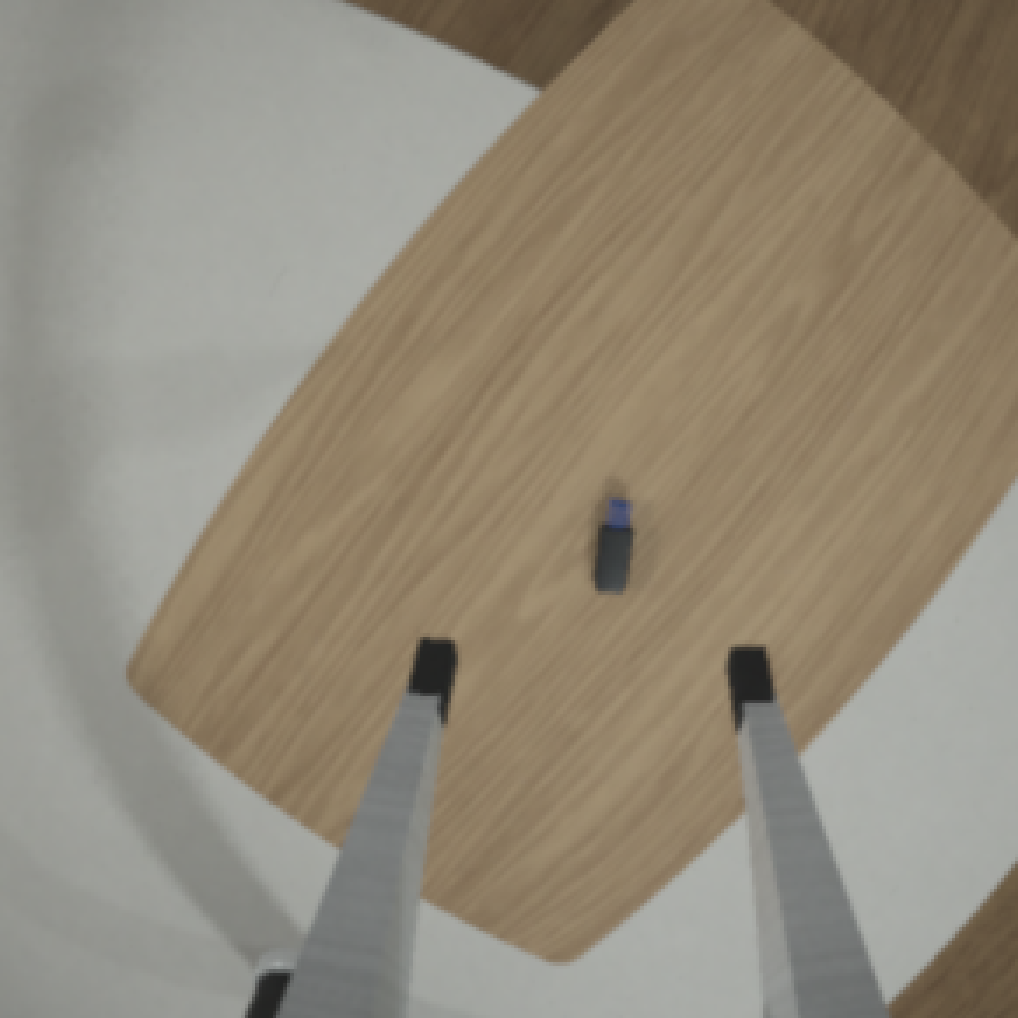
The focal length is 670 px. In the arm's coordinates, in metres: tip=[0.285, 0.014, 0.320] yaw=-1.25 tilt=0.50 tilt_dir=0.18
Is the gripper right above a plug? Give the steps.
Plug: at (613, 550)
Going straight down, the gripper lands at: (563, 487)
Offset right in the image ≈ 0.027 m
Offset up in the image ≈ -0.032 m
Image right, in the arm's axes = (cos(yaw), sin(yaw)) = (cos(-1.25), sin(-1.25)) = (0.315, -0.949)
Image up, in the arm's axes = (-sin(yaw), cos(yaw)) = (0.949, 0.315)
Move = offset right × image right + offset up × image up = 0.027 × (0.315, -0.949) + (-0.032) × (0.949, 0.315) = (-0.022, -0.036) m
Goal = tip + move = (0.285, 0.014) + (-0.022, -0.036) = (0.263, -0.022) m
Length of the move = √((-0.022)² + (-0.036)²) = 0.042 m
Lined up (within 0.02 m)? 0.042 ≥ 0.02, so no
